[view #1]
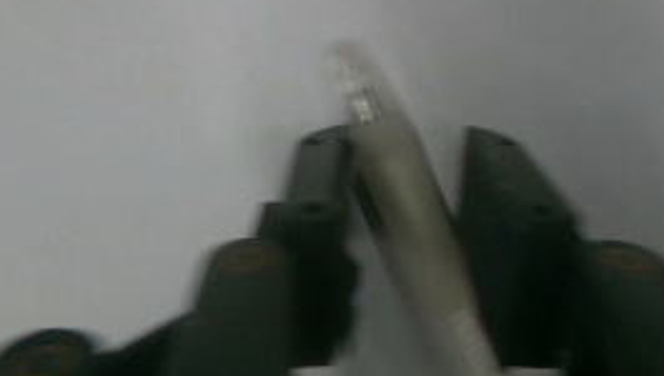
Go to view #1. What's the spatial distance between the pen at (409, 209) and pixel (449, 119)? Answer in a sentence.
They're about 2.9 cm apart.

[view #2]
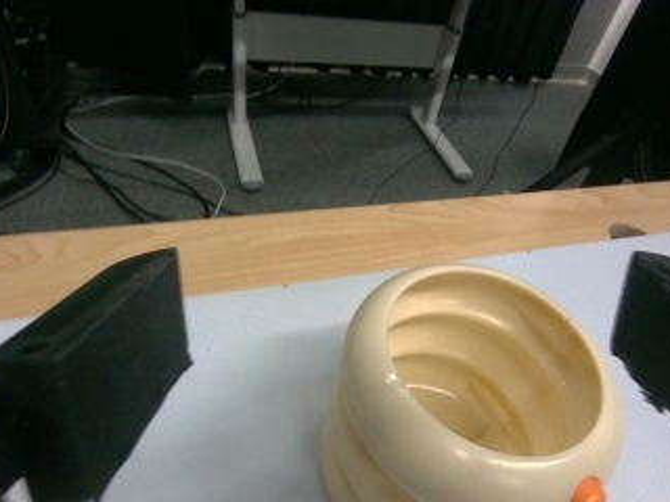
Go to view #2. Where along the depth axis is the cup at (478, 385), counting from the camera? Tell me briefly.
Roughly 22.5 cm from the viewpoint.

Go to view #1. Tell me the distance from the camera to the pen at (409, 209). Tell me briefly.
8.8 cm or so.

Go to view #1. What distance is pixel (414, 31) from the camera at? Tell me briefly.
Around 10.7 cm.

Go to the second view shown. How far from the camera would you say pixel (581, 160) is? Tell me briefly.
141.2 cm, roughly.

